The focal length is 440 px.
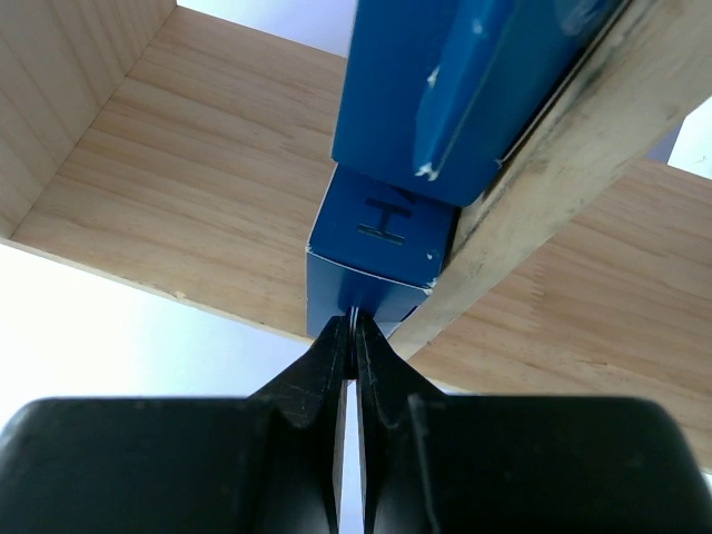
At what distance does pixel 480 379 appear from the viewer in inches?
9.06

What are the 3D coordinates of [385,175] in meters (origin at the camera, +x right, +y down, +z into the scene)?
(0.007, -0.020, 0.097)

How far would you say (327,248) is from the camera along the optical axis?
11.1 cm

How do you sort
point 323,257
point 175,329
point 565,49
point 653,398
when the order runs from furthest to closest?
1. point 175,329
2. point 653,398
3. point 323,257
4. point 565,49

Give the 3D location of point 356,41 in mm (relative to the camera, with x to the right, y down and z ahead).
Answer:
(0, -35, 69)

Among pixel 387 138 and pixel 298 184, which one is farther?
pixel 298 184

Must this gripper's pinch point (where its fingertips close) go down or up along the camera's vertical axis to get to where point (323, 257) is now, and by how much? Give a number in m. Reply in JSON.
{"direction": "up", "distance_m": 0.021}

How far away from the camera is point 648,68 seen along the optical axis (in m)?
0.054

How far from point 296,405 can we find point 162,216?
202 millimetres

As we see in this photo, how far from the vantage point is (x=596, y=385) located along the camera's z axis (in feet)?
0.778

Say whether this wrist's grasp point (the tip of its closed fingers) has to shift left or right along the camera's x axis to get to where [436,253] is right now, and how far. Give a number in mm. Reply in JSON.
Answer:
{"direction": "right", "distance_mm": 24}

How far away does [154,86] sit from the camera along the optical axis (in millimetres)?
277

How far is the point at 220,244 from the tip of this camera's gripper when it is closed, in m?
0.121

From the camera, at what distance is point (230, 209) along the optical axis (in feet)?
0.825

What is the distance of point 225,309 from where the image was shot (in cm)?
22.8

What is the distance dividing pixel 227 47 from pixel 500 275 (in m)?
0.271

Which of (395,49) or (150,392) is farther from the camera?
(150,392)

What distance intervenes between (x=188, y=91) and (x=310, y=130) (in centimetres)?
8.3

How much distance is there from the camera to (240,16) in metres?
0.421

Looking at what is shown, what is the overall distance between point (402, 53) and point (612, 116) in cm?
3.2

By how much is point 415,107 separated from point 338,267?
4.8 cm

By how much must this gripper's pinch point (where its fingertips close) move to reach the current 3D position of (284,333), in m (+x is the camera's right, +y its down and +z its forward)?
(-0.033, 0.017, 0.080)

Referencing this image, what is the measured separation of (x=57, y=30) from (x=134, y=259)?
0.393 ft

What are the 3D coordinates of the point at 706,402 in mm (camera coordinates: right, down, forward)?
(195, 75, 239)

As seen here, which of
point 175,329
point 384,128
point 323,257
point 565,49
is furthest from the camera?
point 175,329

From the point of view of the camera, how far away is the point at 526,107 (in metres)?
0.071

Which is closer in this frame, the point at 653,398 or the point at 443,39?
the point at 443,39
